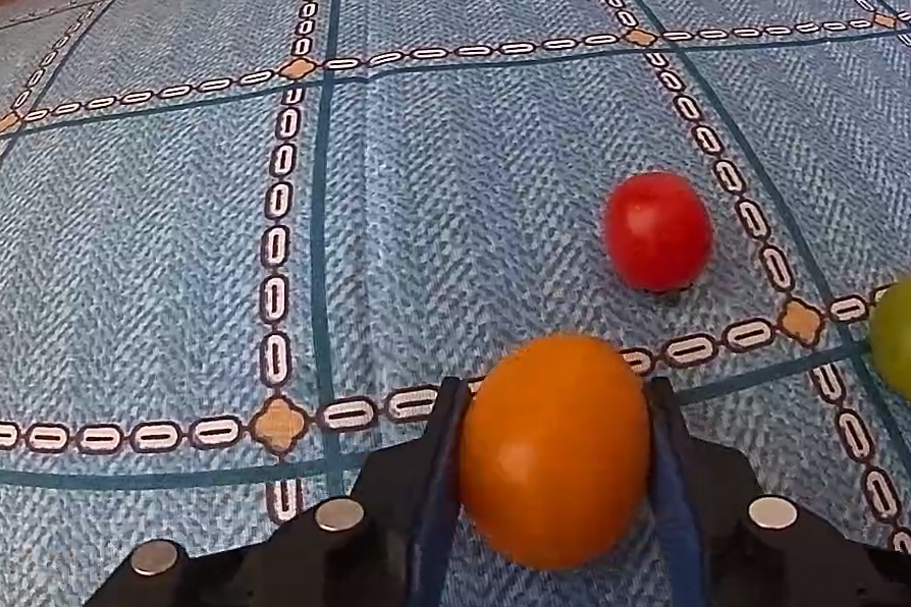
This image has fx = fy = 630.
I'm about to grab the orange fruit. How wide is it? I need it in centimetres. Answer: I'd put it at 3.2 cm.
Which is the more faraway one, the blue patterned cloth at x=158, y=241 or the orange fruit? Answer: The blue patterned cloth is farther.
